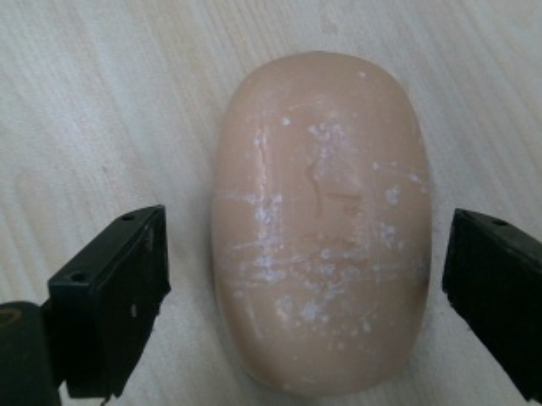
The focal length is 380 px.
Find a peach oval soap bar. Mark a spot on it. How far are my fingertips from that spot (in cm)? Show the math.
Where the fingertips would meet: at (298, 221), depth: about 11.2 cm
Peach oval soap bar: at (322, 203), depth: about 9.3 cm
Forward = object depth - fingertip depth = 9.3 - 11.2 = -1.9 cm
Right of the fingertips: about 0.4 cm
Down from the fingertips: about -0.5 cm
Straight-line distance = sqrt(forward^2 + right^2 + down^2) = sqrt((-1.9)^2 + 0.4^2 + (-0.5)^2) = 2.0 cm
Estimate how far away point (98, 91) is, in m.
0.118
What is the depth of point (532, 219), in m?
0.120
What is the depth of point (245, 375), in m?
0.118
